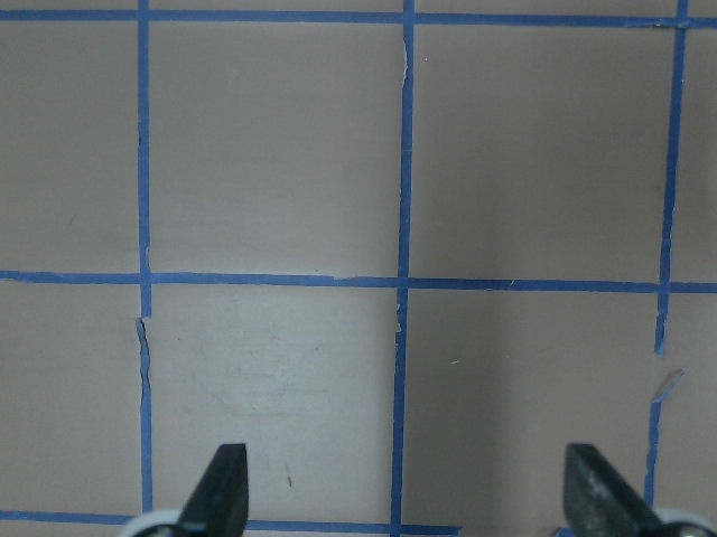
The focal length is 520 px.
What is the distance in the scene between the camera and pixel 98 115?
477 mm

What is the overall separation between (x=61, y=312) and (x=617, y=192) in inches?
20.97

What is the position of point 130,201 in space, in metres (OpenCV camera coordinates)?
(-0.217, -0.061, 0.482)

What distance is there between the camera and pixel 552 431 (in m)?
0.493

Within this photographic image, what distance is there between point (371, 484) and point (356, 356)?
127 mm

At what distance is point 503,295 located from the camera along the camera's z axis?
0.484m

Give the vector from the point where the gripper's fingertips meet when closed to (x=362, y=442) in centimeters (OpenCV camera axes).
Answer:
(-1.3, 10.9, 33.6)

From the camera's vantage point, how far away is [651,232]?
47.7cm

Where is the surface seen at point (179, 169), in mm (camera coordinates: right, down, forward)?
(-170, -91, 480)

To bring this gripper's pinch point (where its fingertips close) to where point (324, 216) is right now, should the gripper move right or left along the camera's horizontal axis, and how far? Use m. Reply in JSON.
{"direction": "left", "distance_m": 0.048}

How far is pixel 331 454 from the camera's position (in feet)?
1.634

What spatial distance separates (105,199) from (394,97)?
284 millimetres

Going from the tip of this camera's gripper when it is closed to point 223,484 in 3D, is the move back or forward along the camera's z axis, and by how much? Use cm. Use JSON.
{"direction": "back", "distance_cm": 3.7}

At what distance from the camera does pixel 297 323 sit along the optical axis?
0.489 metres

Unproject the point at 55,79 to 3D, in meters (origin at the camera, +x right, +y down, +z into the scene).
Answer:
(-0.283, -0.173, 0.475)

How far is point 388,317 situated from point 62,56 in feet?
1.261

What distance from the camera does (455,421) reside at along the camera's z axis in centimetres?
49.4

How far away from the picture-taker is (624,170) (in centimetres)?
47.3

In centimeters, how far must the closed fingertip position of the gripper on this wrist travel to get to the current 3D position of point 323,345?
33.3

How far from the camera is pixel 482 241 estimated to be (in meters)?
0.480

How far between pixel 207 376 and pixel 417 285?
0.712 feet

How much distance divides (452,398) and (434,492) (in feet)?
0.310
